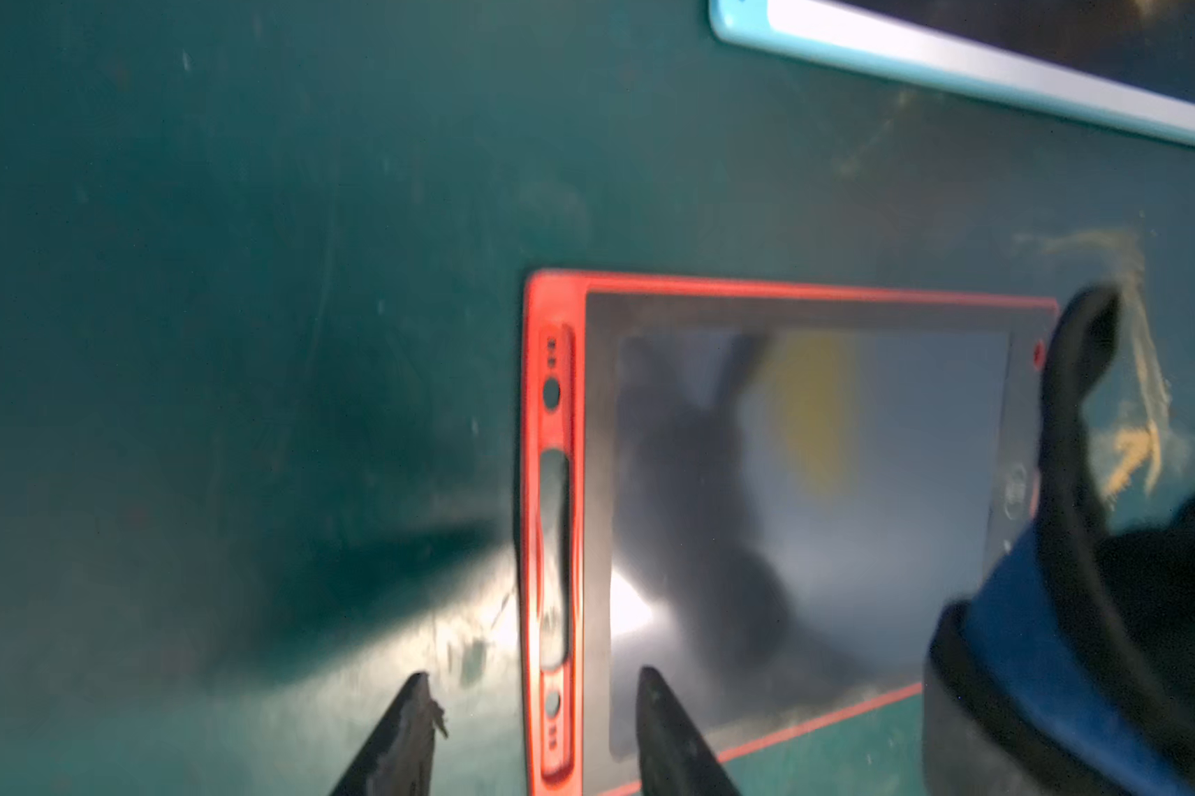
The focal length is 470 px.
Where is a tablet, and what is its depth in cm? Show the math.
Position in the image: (776, 451)
Edges: (766, 744), (791, 285)
Span in the image = √((791 - 766)² + (744 - 285)²) = 460 px
Physical span ≈ 14.5 cm
Depth = focal length · physical span / span in the image = 470 · 14.5 / 460 = 14.8 cm
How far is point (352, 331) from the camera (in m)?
0.104
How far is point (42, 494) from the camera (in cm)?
9.0
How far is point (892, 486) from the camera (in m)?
0.167
